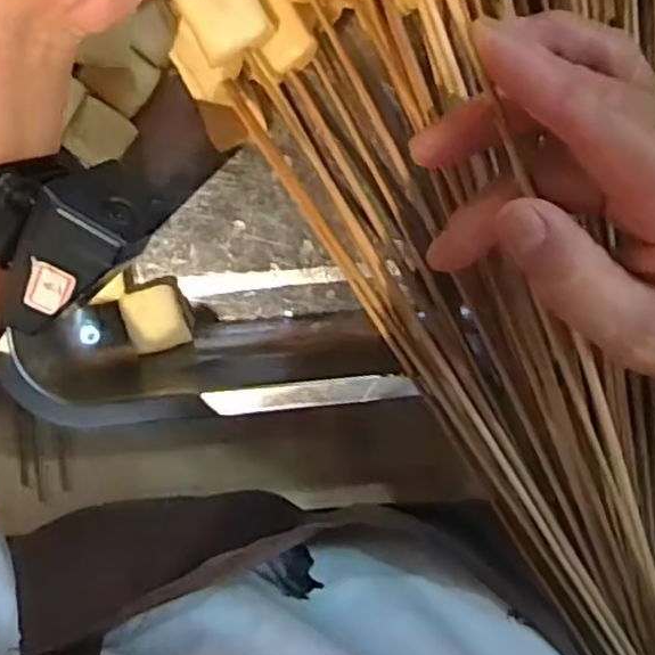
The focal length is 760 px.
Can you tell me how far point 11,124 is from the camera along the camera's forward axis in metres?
0.233

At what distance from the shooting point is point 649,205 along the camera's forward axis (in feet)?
0.668

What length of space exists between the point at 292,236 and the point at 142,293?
7.3 cm

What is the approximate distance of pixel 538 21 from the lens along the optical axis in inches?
9.26

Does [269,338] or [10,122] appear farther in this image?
[269,338]

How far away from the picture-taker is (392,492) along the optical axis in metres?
0.367

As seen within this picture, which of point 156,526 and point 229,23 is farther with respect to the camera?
point 156,526

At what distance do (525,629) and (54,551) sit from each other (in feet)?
0.586

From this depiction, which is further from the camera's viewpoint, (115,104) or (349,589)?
(115,104)

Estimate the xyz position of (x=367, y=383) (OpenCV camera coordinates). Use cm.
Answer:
(1.7, 2.4, 32.2)

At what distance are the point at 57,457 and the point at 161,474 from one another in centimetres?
5.0

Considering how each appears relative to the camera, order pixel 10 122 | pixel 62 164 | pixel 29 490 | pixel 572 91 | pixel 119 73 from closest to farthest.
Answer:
pixel 572 91
pixel 10 122
pixel 62 164
pixel 119 73
pixel 29 490

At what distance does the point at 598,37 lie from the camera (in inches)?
9.16

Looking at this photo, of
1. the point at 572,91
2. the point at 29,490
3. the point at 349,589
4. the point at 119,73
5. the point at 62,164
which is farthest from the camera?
the point at 29,490

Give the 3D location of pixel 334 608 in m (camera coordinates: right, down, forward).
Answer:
(0.003, 0.108, 0.290)

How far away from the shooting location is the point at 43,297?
258 mm

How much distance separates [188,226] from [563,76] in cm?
19.7

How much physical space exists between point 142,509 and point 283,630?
0.289 feet

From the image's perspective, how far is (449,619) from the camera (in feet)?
0.921

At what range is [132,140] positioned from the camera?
1.112ft

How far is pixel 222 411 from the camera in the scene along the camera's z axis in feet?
1.051

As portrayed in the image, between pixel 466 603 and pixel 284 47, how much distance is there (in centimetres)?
21.7

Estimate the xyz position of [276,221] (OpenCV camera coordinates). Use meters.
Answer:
(-0.024, -0.049, 0.353)
